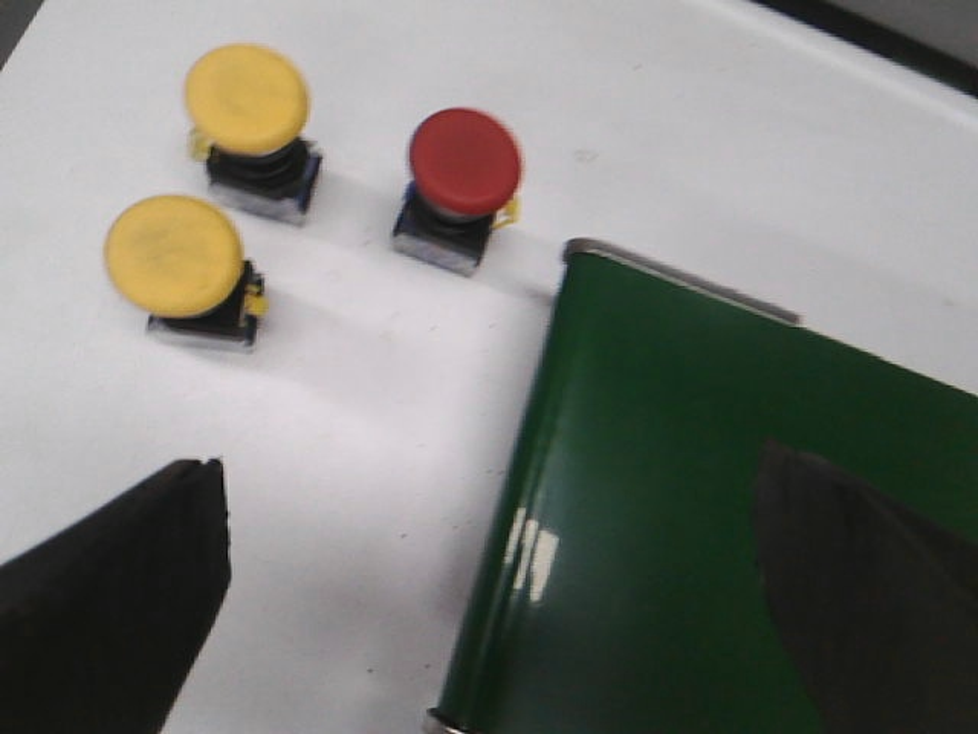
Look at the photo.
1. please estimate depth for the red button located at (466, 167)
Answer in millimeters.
Roughly 246 mm from the viewpoint.
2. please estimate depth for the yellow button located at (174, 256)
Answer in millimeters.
Roughly 220 mm from the viewpoint.
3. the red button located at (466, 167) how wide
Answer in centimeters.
My estimate is 3.7 cm.
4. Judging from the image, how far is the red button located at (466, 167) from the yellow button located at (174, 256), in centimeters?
Best guess: 9.4 cm.
